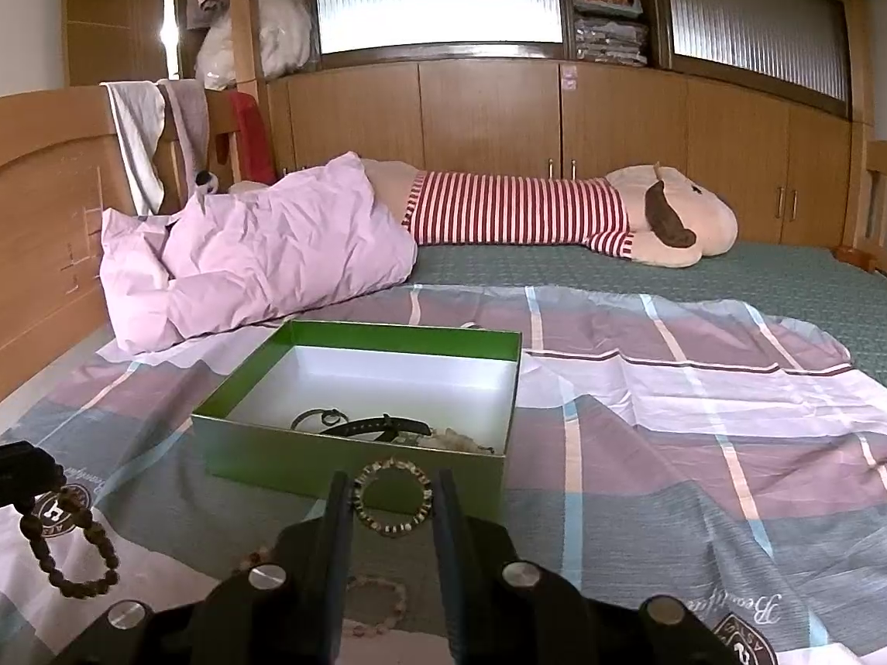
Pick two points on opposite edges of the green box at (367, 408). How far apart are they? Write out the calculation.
Physical span ≈ 29.5 cm
Edges: (217, 389), (510, 427)
Span in the image = sqrt((510 - 217)^2 + (427 - 389)^2) = 295 px
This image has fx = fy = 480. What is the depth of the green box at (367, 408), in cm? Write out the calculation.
Distance = focal length * physical span / span in the image = 480 * 29.5 / 295 = 48.0 cm
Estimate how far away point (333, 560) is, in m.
0.082
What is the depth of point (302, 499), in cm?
40.2
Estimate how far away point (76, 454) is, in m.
0.461
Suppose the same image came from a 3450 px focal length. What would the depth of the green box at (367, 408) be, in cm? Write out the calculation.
Distance = focal length * physical span / span in the image = 3450 * 29.5 / 295 = 345.0 cm
